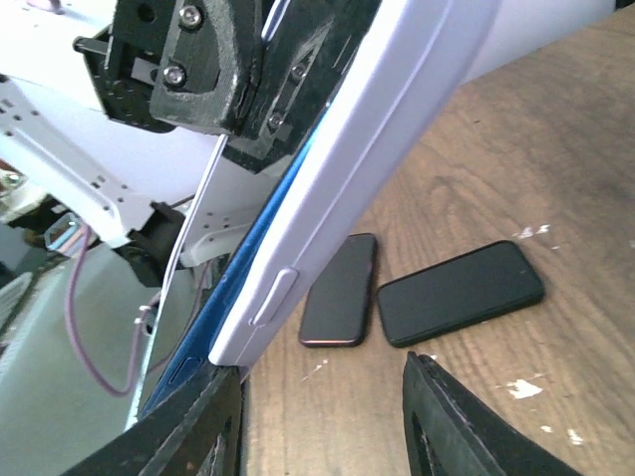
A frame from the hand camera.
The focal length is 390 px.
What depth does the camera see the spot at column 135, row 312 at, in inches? Maybe 24.4 inches.
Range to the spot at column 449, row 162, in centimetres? It's about 52.8 centimetres away.
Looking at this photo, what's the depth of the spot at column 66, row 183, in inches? Roughly 16.1 inches.
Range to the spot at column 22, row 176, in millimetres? That's 1267 millimetres.
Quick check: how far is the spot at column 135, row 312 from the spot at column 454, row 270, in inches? Somewhere around 19.4 inches.
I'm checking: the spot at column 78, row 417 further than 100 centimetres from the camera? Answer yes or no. No.
